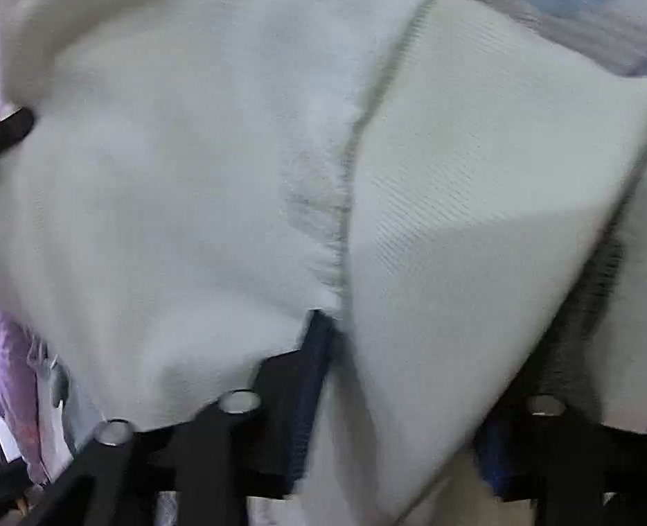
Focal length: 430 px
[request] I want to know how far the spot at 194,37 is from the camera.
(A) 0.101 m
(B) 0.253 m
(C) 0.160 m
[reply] (C) 0.160 m
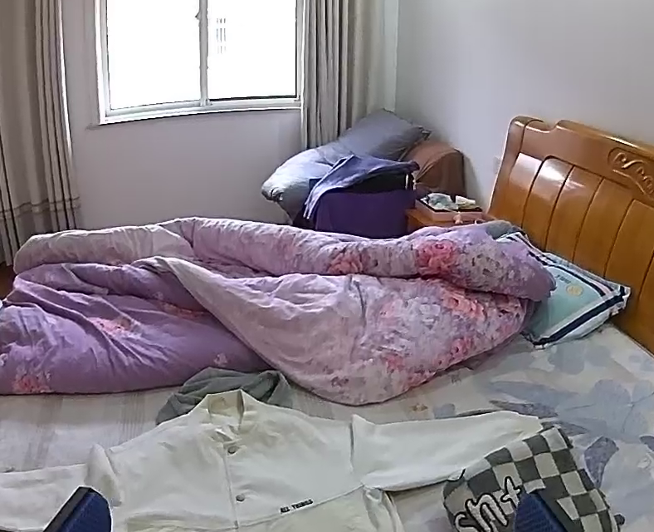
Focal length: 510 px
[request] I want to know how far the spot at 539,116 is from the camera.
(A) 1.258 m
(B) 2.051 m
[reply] (B) 2.051 m
